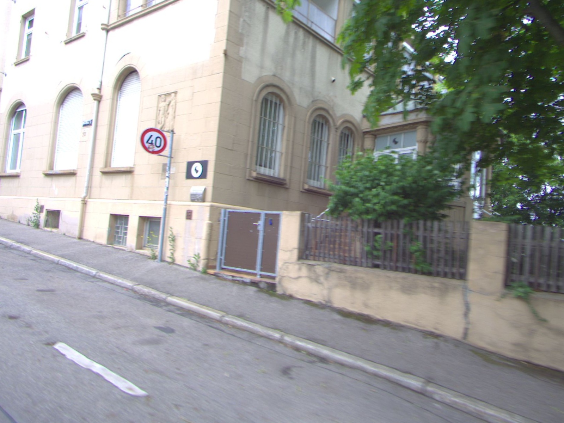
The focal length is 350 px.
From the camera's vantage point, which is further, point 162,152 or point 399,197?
point 162,152

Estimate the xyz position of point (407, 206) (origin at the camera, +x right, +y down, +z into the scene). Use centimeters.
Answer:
(193, -8, 523)

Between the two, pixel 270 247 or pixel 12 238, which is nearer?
pixel 270 247

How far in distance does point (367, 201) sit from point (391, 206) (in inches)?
18.6

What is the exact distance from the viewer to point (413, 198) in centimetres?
525

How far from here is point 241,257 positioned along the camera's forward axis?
733 centimetres

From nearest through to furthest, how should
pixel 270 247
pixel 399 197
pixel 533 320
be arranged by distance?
pixel 533 320 → pixel 399 197 → pixel 270 247

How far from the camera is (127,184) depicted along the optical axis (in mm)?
9570

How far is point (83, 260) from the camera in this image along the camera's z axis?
25.9 feet

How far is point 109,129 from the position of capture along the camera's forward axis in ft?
34.1

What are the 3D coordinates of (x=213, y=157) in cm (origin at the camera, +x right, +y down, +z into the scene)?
(-152, -116, 784)

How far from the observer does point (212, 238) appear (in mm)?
7608

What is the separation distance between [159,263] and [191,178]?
2.00 meters

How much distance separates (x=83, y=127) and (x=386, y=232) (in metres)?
10.0

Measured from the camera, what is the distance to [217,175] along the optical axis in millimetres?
7811

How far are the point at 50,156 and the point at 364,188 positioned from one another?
11.5m

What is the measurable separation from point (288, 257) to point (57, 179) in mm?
9323

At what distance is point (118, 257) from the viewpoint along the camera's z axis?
8.48 m

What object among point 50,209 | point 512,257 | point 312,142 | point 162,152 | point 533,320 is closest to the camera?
point 533,320

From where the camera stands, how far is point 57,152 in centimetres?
1235

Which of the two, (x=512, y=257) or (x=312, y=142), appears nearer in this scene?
(x=512, y=257)

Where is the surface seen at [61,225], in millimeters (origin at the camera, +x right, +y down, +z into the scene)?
(-6804, 415, 11184)

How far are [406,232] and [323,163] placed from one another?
18.1 ft
